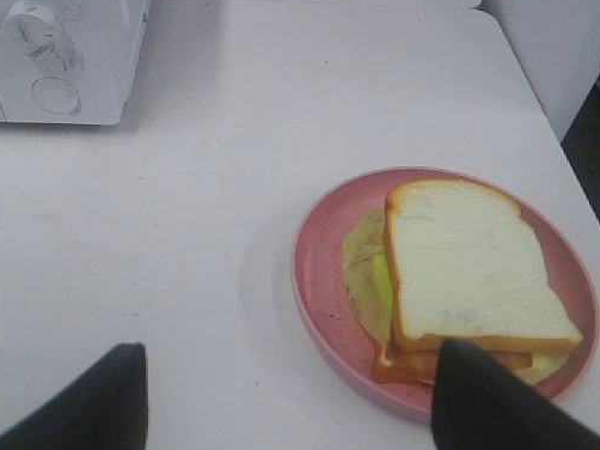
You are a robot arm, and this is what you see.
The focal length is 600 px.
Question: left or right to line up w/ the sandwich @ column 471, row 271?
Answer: right

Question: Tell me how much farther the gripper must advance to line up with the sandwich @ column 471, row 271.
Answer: 24 centimetres

